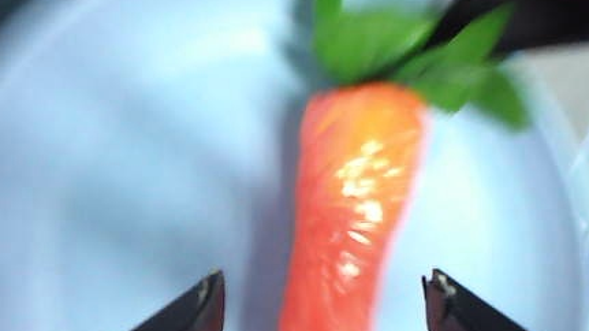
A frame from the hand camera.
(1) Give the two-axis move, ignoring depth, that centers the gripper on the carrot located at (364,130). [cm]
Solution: 1.3 cm to the right and 0.6 cm up.
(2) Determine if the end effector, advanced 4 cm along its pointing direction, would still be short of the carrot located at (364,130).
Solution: Yep.
